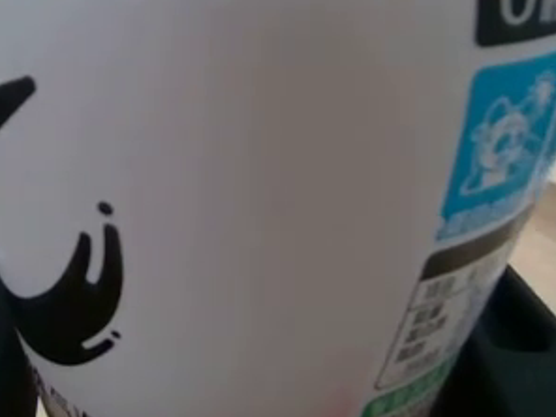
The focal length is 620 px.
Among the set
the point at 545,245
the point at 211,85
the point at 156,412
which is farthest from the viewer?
the point at 545,245

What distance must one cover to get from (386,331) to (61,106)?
0.040m

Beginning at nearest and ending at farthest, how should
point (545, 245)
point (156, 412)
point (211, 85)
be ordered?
point (211, 85) < point (156, 412) < point (545, 245)

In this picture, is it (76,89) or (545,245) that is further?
(545,245)

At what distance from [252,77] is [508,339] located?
0.202 ft

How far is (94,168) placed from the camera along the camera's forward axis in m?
0.054

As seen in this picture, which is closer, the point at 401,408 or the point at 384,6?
the point at 384,6

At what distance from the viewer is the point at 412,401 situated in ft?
0.257

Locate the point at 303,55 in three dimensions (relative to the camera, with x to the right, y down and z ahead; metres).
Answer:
(0.002, -0.012, 0.048)

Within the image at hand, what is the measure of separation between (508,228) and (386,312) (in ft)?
0.051

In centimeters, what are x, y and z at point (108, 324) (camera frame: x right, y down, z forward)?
(-1.8, 1.2, 6.4)

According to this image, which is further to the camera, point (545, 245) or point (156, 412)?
point (545, 245)

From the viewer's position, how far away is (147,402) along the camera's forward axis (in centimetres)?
6.9

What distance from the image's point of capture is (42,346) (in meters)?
0.071

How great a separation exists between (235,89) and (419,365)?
4.1 cm

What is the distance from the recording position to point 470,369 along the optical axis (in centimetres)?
8.5

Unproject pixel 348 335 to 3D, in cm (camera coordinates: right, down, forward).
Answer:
(0.7, 1.3, 6.5)

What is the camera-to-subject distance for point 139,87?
0.049 m

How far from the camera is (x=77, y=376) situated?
0.070 m

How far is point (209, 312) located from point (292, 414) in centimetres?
1.7

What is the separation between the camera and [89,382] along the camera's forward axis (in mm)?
70

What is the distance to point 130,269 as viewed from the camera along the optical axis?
5.9 cm
